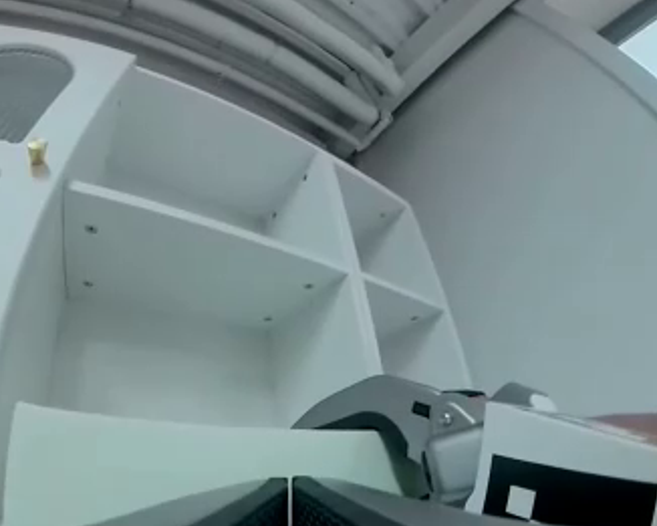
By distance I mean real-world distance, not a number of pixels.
The straight-line distance between the point at [220, 246] and the point at [377, 192] is 49 cm.
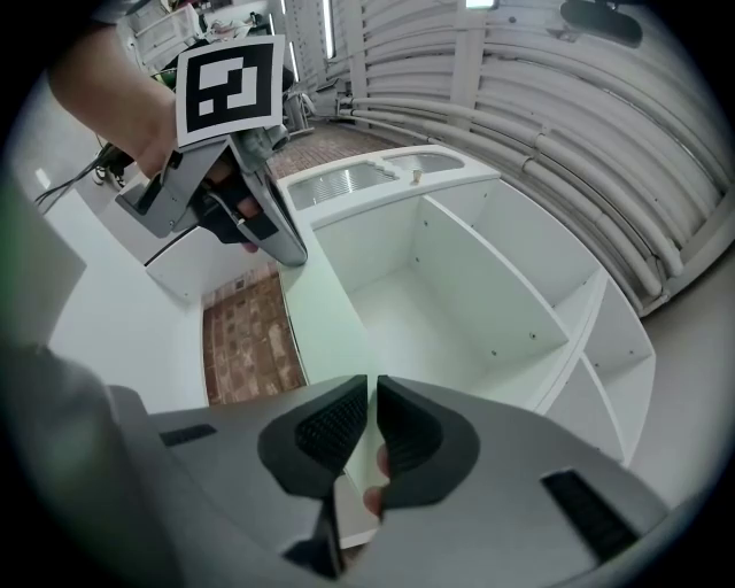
The straight-line distance between the board at [312, 322] and the point at [438, 366] is 36 cm.
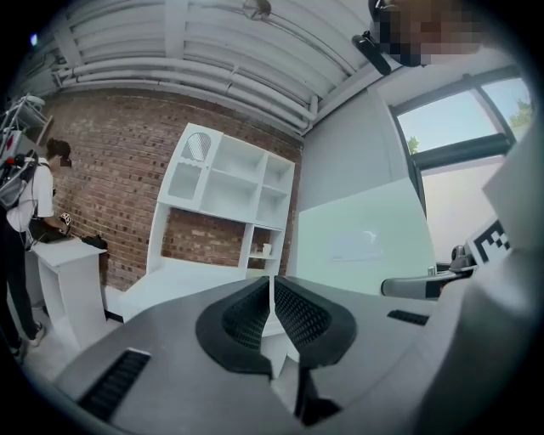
The straight-line distance between the point at [387, 223] and the white shelf at [225, 183] is 116 cm.
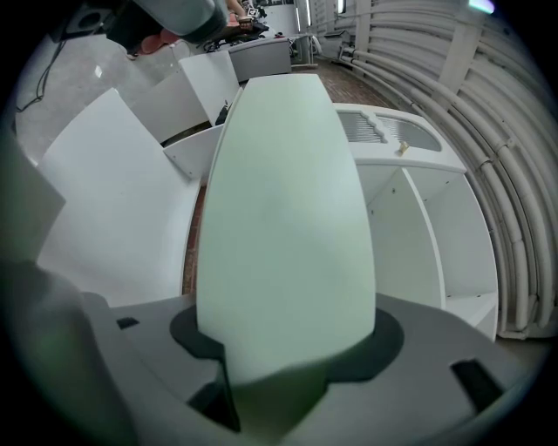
The straight-line distance between the point at [392, 166] and the point at [200, 113] is 119 cm.
